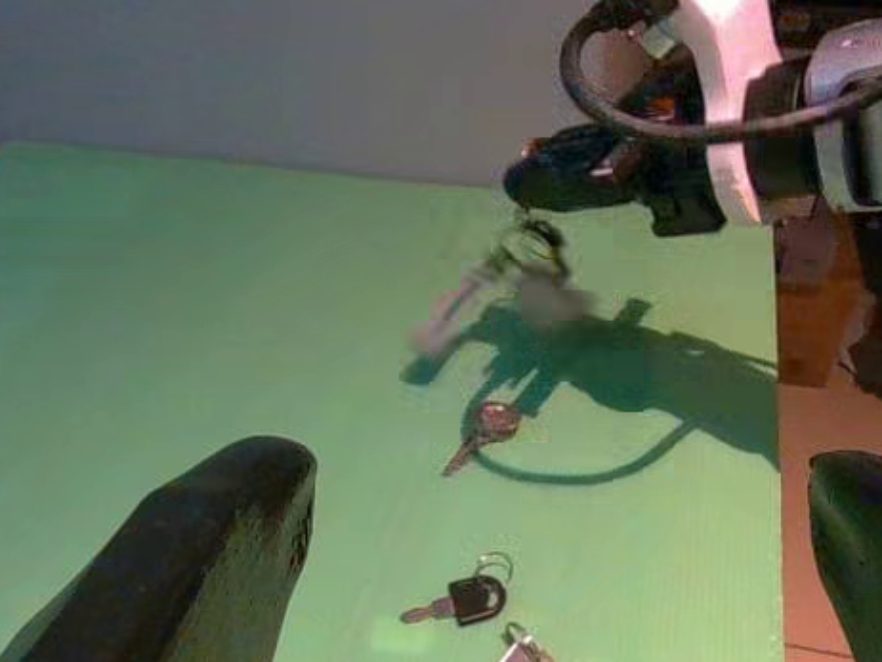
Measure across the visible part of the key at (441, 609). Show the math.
Physical size ≈ 4.0 cm
Endpoints: (405, 622), (504, 589)
Apparent size = √((504 - 405)² + (622 - 589)²) = 104 px
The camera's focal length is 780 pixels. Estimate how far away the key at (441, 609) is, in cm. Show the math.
Distance from the camera = focal length · physical size / apparent size = 780 · 4.0 / 104 = 30.0 cm
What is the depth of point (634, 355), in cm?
39.9
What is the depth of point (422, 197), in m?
0.513
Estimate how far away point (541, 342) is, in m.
0.408
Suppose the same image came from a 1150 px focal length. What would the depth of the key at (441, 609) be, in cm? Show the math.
Distance from the camera = focal length · physical size / apparent size = 1150 · 4.0 / 104 = 44.2 cm
